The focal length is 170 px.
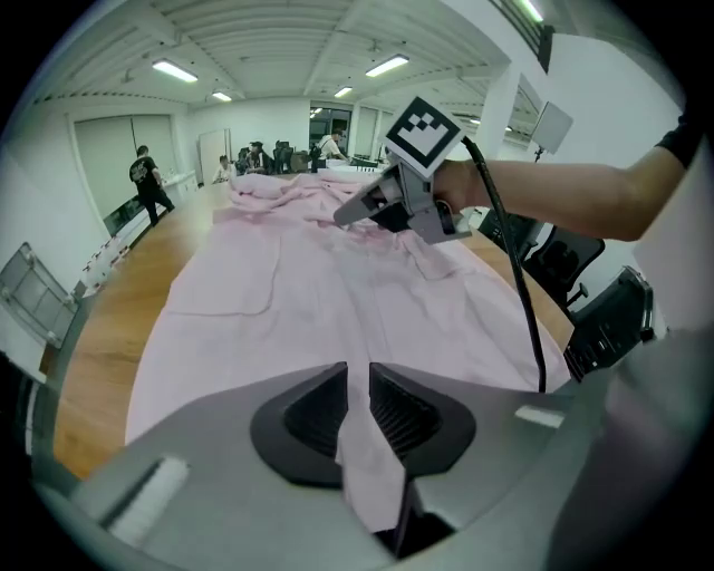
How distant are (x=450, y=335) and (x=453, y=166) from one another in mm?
196

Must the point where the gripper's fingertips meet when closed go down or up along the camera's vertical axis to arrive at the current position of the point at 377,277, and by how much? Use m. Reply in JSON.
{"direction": "up", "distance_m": 0.061}

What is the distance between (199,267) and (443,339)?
36.5 cm

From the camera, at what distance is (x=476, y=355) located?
16.8cm

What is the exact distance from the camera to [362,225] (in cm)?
35.9

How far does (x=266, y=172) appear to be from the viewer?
9.508 feet

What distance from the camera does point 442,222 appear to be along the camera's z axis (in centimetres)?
18.8

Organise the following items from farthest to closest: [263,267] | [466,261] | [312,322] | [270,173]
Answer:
[270,173]
[466,261]
[263,267]
[312,322]

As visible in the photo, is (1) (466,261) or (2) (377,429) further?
(1) (466,261)

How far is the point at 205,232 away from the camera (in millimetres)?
278

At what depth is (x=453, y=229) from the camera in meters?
0.187

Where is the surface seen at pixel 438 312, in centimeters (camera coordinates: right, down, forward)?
(11.1, 4.0, 20.8)

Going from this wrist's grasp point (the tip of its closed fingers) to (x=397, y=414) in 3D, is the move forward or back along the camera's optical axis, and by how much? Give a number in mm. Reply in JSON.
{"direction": "back", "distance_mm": 33}

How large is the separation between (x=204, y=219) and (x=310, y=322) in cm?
41.3

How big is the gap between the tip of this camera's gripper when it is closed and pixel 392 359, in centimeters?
6.4

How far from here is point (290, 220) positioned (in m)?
0.332

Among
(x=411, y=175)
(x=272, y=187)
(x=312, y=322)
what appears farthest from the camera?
(x=272, y=187)

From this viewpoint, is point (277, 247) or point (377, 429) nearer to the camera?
point (377, 429)

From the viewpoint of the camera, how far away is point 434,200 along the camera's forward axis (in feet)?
0.587

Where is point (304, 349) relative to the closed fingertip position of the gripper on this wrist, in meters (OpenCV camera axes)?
(-0.059, 0.014, 0.048)

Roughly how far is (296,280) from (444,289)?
0.217 m

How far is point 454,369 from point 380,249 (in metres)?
0.221

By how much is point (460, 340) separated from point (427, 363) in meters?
0.058

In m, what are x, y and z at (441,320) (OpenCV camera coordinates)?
(0.111, 0.049, 0.200)

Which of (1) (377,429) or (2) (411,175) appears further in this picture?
(2) (411,175)

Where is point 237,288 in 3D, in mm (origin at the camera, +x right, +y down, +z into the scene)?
(-153, 8, 194)

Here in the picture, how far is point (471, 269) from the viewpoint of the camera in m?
0.274
